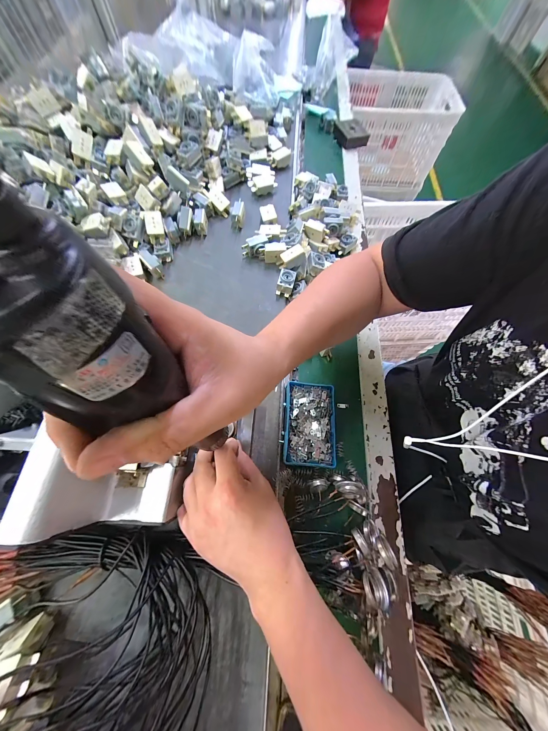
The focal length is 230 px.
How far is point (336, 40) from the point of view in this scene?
0.641 metres

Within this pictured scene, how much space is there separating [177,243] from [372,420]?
0.454m

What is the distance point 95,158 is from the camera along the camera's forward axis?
394mm

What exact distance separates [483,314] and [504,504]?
0.568ft

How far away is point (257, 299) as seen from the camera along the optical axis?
391 millimetres

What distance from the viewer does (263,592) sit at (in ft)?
0.619

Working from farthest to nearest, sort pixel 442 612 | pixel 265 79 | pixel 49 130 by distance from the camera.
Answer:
pixel 442 612
pixel 265 79
pixel 49 130

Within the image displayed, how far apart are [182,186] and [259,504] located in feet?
1.669

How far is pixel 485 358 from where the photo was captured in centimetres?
21.8

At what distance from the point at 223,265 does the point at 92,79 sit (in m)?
0.360

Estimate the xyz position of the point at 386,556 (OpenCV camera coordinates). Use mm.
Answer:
(100, 171, 208)

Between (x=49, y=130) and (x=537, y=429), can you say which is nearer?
(x=537, y=429)

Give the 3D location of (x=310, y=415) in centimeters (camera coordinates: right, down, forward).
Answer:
(5.3, 7.2, 33.9)

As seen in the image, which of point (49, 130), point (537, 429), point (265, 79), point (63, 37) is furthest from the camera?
point (63, 37)

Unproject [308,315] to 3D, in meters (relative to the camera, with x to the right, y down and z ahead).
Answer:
(0.030, -0.042, 0.198)

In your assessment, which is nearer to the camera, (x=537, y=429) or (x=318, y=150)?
(x=537, y=429)

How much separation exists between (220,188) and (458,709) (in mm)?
1339

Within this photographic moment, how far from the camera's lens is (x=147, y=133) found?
40.4 cm

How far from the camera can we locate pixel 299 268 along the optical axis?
0.401m

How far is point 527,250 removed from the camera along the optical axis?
7.09 inches

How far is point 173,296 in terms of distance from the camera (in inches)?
15.73

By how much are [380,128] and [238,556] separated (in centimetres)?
173.6

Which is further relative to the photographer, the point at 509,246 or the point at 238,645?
the point at 238,645
